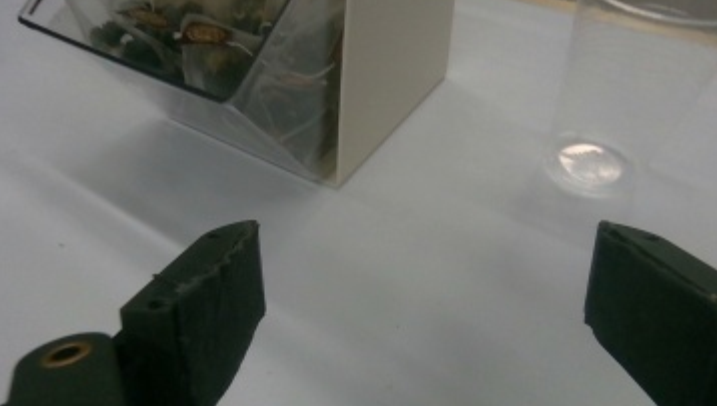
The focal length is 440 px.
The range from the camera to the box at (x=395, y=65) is 22.2 cm.
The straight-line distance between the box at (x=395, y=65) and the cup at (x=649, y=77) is 11.3 cm.
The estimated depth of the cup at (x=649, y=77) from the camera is 16.1 cm.
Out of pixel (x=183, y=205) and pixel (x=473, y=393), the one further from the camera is pixel (x=183, y=205).
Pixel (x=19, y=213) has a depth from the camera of 22.3 cm.
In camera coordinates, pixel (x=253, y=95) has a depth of 16.6 cm.
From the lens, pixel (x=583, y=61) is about 17.5 cm away.
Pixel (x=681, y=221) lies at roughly 19.9 cm from the camera.
